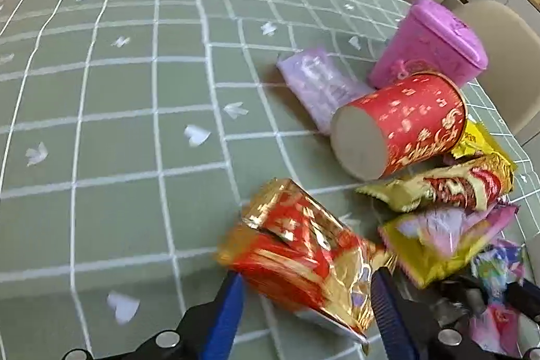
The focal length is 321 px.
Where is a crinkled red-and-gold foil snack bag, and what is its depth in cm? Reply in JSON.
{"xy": [303, 270], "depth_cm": 13.7}
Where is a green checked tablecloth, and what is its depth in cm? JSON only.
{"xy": [75, 160], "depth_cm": 14.1}
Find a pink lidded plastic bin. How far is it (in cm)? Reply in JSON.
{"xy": [429, 46], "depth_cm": 22.6}
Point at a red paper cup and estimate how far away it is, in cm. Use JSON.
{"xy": [400, 124], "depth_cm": 18.2}
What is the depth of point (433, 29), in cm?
21.3
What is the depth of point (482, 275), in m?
0.197
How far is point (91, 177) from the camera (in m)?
0.142
